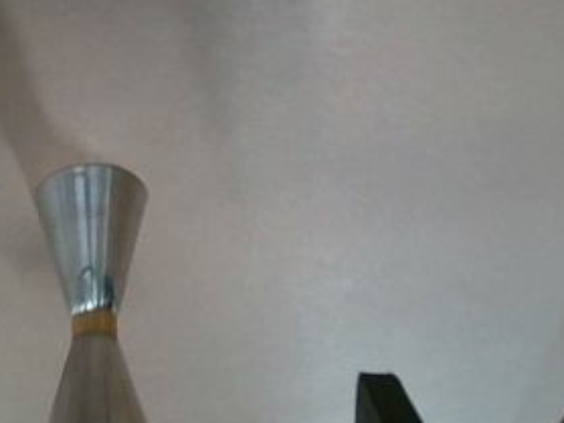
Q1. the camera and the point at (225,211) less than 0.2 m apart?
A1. no

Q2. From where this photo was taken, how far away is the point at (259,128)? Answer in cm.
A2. Approximately 26.4 cm.

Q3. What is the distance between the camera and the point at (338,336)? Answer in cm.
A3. 40.4 cm.

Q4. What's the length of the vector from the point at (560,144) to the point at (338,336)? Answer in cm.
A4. About 15.3 cm apart.

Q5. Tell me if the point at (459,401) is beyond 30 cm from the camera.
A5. yes

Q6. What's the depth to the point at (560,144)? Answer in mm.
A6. 302 mm from the camera.

